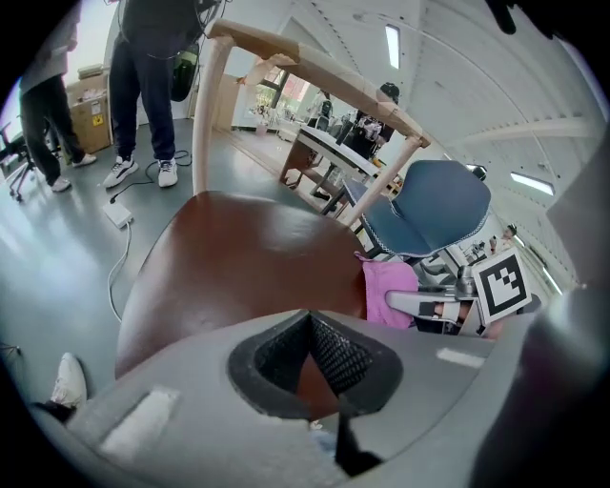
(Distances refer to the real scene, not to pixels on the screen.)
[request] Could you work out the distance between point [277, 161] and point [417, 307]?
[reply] 217.8cm
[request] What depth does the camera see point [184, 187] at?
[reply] 67.4cm
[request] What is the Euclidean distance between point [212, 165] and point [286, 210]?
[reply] 109.5cm
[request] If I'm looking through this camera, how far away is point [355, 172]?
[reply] 82.4cm
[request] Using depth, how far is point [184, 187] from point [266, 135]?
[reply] 264.3cm
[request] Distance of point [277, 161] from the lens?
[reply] 186.0cm
